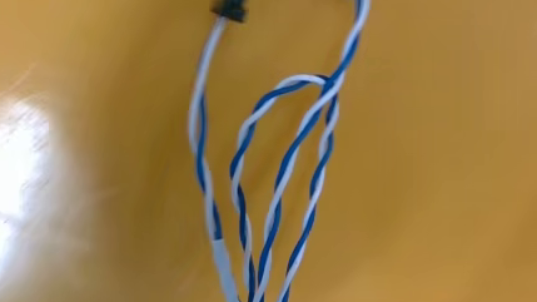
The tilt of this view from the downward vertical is 26 deg.
